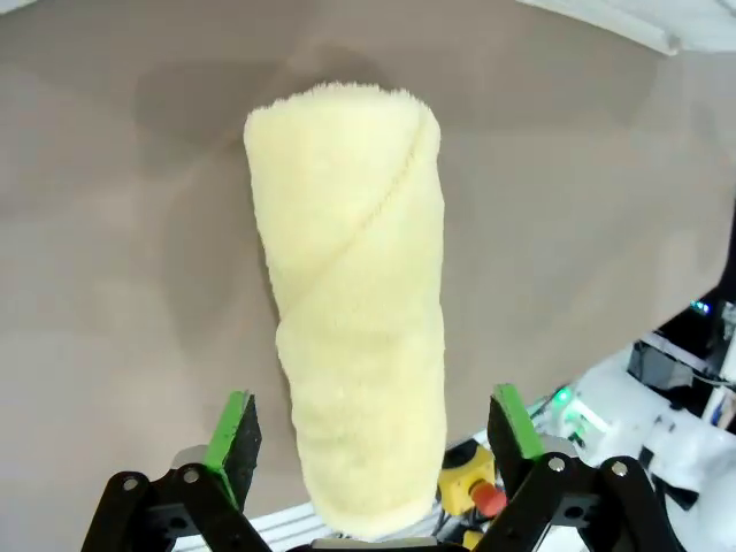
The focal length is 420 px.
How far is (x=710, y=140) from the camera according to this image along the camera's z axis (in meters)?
0.394

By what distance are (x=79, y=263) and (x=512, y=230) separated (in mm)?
258

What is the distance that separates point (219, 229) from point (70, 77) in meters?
0.105

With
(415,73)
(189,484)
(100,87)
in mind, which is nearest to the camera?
(189,484)

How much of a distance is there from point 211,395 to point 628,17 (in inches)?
14.96

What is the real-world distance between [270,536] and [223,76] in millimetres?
504

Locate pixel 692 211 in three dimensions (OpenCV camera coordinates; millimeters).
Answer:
(413, -91, 406)

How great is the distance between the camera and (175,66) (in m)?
0.156

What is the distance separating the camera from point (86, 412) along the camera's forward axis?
0.181 metres

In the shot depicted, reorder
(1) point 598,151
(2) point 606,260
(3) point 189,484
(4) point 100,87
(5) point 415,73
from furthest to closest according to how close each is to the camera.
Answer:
(2) point 606,260
(1) point 598,151
(5) point 415,73
(4) point 100,87
(3) point 189,484

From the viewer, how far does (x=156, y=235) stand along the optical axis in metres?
0.177

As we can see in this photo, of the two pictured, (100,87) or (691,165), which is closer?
(100,87)

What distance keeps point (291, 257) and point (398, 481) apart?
119mm

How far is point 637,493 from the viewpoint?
0.263 ft

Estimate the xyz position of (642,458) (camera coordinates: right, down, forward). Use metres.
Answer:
(0.425, 0.271, 0.501)

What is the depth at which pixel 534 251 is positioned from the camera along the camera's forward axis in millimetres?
284

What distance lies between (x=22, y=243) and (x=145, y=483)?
0.134m

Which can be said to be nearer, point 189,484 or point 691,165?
point 189,484

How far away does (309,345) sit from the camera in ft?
0.530

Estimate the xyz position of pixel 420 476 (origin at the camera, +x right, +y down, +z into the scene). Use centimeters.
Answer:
(2.7, 9.7, 19.1)

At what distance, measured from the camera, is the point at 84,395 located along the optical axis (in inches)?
7.04

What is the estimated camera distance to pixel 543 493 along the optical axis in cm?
8.8
